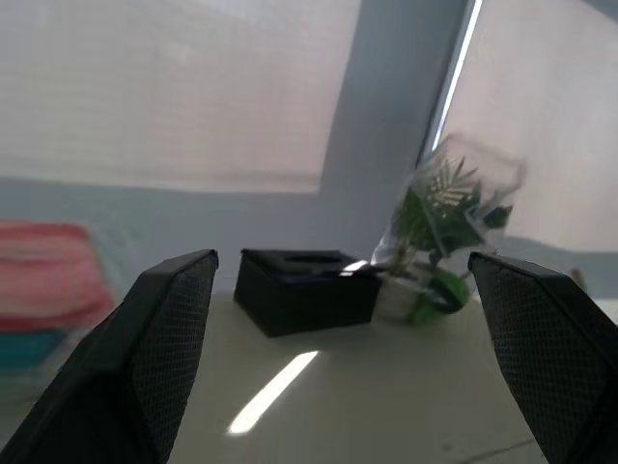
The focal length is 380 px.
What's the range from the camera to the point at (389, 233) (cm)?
66.5

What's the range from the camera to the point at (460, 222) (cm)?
59.7

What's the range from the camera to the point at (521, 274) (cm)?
8.0

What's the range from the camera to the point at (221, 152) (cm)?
76.1

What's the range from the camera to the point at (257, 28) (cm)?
72.7

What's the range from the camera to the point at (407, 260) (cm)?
65.7

